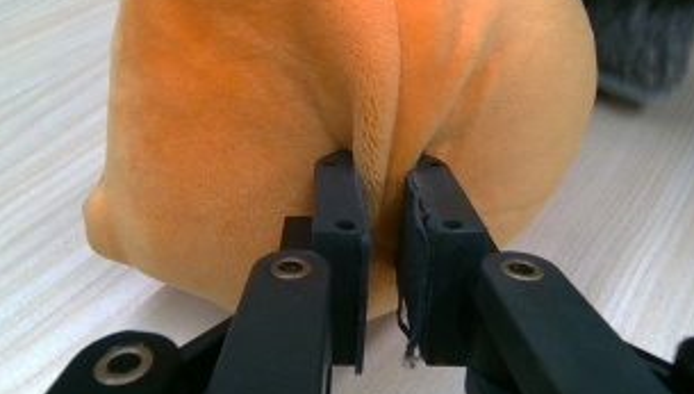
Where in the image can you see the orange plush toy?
(285,44)

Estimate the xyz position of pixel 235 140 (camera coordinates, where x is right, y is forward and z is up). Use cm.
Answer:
(-2.3, 10.0, 1.2)

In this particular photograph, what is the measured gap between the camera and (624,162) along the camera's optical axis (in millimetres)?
203

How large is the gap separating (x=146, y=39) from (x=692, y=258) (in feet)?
0.618

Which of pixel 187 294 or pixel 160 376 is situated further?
pixel 187 294

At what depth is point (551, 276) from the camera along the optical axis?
0.071 metres

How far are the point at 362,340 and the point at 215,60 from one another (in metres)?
0.059

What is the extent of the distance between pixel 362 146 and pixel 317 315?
0.041 metres

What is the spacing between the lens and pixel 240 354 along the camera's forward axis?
5.7 centimetres

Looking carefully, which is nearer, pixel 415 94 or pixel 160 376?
pixel 160 376

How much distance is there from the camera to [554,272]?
7.2cm

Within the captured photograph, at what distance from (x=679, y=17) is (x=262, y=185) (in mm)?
166

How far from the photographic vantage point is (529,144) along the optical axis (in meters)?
0.116

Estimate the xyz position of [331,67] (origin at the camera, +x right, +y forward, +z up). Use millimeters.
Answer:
(-3, 91, 24)

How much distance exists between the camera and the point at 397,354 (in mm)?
151

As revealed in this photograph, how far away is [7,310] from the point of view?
152 millimetres

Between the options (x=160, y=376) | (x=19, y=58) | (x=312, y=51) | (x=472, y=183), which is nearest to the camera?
(x=160, y=376)

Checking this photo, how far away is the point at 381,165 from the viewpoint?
3.77 inches
